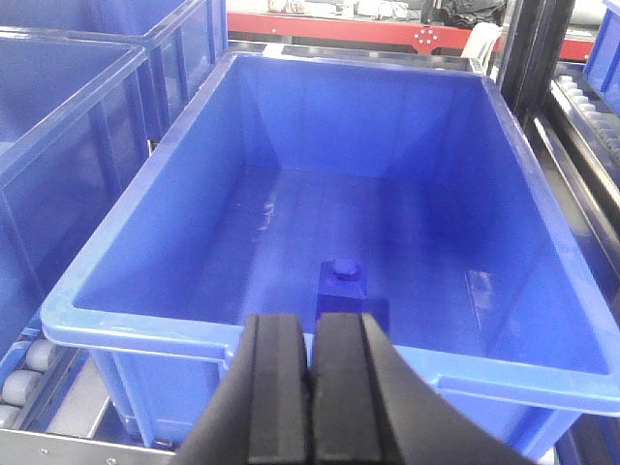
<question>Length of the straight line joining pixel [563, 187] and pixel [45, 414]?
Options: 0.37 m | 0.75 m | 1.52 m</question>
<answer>0.75 m</answer>
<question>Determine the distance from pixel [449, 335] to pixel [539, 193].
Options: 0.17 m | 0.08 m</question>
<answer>0.17 m</answer>
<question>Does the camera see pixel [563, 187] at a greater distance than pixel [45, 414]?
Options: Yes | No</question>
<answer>Yes</answer>
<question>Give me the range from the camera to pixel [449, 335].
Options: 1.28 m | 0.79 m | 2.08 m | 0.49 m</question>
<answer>0.49 m</answer>
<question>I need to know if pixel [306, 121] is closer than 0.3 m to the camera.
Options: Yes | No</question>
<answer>No</answer>
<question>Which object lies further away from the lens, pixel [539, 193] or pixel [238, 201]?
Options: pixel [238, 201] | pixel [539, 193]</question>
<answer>pixel [238, 201]</answer>
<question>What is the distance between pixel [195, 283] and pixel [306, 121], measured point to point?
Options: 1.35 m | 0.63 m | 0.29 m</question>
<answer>0.29 m</answer>
